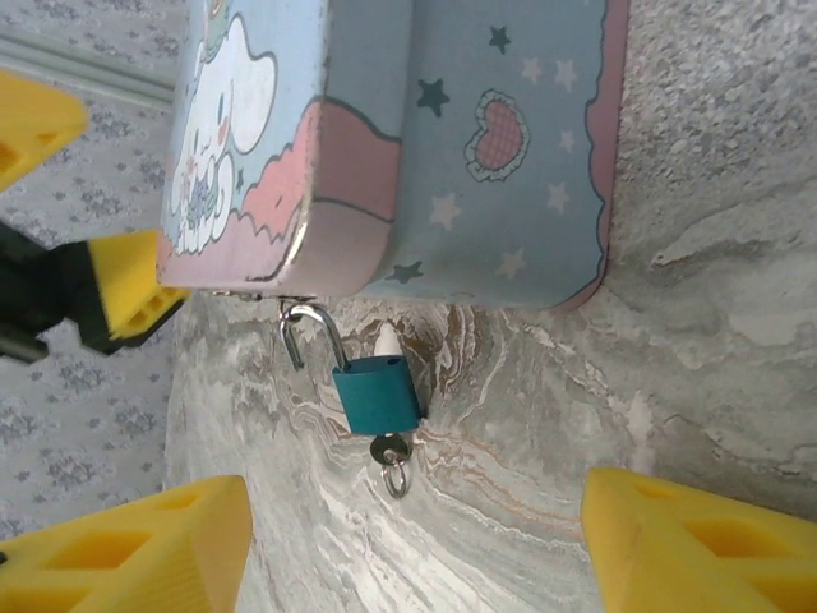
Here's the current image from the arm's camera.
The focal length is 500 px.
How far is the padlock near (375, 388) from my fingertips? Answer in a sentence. I estimate 6.6 cm.
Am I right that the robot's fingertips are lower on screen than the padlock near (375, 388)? Yes.
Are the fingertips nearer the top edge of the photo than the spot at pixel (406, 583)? Yes.
